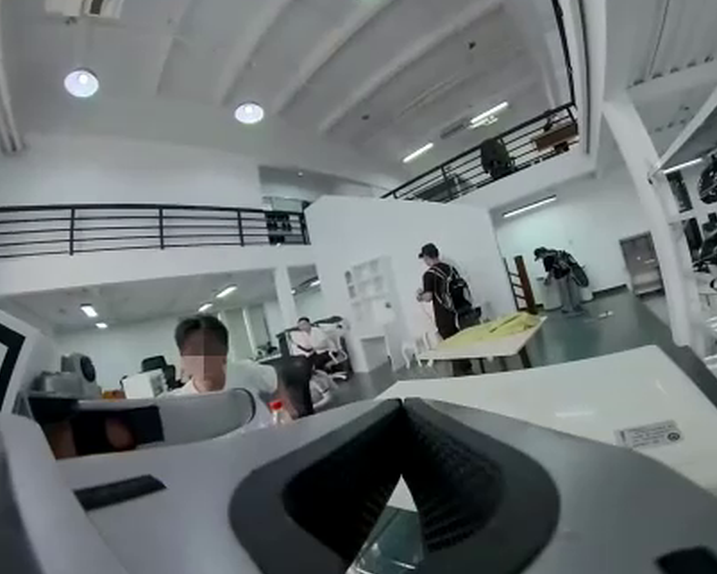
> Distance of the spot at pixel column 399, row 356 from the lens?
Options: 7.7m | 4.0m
4.0m
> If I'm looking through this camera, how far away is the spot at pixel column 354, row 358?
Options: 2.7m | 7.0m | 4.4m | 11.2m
4.4m
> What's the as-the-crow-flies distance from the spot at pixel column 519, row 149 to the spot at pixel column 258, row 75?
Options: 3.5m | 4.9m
4.9m
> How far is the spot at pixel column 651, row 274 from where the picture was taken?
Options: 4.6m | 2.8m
2.8m
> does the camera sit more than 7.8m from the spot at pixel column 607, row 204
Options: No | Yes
No
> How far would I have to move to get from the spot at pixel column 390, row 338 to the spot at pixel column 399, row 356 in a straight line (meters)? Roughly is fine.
0.3m.
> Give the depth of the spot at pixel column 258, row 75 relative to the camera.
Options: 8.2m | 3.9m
3.9m
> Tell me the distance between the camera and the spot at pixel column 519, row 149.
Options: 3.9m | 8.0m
3.9m
